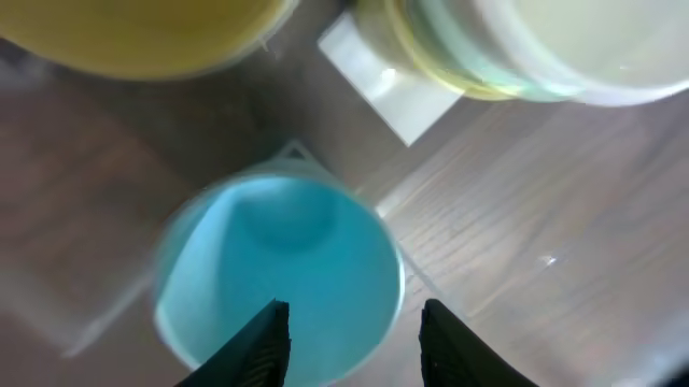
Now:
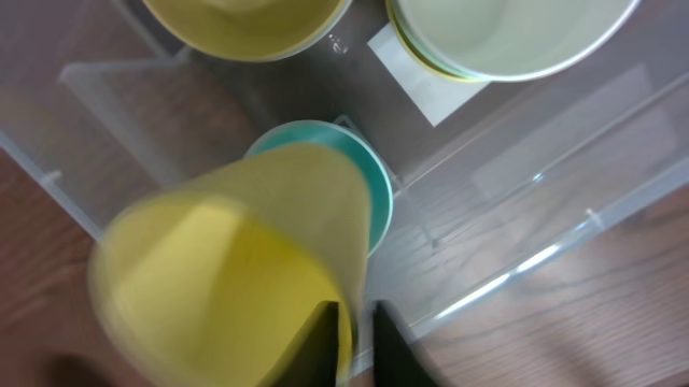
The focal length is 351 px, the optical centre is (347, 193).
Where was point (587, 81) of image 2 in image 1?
hidden
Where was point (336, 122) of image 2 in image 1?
[285, 152]
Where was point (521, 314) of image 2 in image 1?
[513, 340]
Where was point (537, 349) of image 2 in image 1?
[531, 373]
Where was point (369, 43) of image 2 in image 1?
[321, 43]
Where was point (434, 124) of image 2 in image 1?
[408, 142]
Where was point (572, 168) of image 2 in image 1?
[557, 177]
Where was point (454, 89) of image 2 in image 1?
[430, 98]
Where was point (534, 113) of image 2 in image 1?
[517, 119]
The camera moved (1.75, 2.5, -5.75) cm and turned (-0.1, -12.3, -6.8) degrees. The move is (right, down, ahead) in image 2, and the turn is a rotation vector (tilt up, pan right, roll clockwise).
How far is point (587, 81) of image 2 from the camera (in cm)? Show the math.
Same point in image 1: hidden, so can't triangulate
Estimated depth ≈ 22.0 cm
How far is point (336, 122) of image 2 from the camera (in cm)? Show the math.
Same point in image 1: (285, 152)
Lens distortion: small
Without the rotation = (285, 152) rotated by (0.1, 12.3, 6.8) degrees = (366, 149)
Shift in x = 366 - 336 = 30 px
Pixels from centre = 366 - 347 = 19 px
Depth = (focal length * move right - pixels from centre * move ahead) / shift = (351 * 1.75 - 19 * (-5.75)) / 30 = (614.25 - (-109.25)) / 30 = 723.5 / 30 = 24.1 cm
